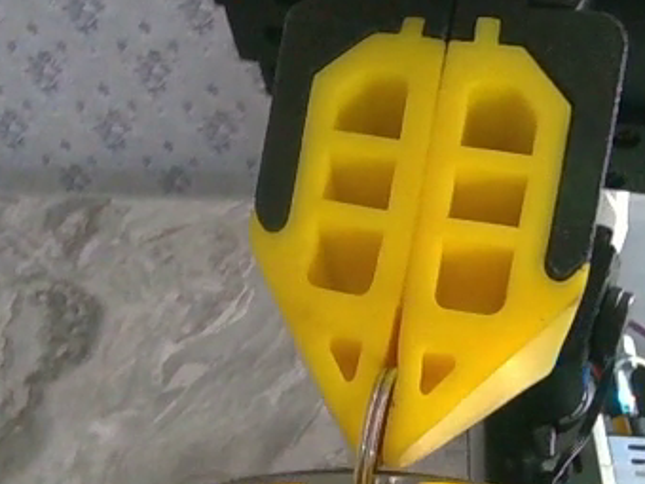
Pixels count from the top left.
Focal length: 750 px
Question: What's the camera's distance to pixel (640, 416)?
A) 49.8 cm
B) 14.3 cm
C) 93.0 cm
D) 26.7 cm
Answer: A

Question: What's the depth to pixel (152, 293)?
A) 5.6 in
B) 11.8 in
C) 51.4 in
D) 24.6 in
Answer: D

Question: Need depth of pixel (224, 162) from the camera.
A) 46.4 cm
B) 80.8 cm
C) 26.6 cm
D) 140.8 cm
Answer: B

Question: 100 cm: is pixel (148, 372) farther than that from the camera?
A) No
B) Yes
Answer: A

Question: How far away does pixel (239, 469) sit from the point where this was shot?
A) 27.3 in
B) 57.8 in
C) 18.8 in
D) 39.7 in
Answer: C

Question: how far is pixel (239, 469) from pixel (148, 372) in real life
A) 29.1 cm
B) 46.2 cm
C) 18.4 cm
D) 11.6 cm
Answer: D

